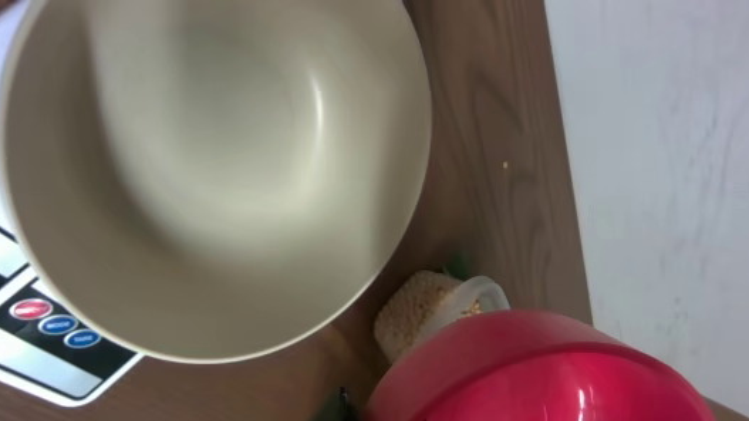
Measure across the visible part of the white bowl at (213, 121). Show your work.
True size ≈ 16.5 cm
Opposite edges: (2, 181), (421, 181)
Size in pixels = 421 - 2 = 419 px
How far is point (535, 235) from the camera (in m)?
0.557
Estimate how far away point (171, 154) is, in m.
0.212
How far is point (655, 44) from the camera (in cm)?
36.5
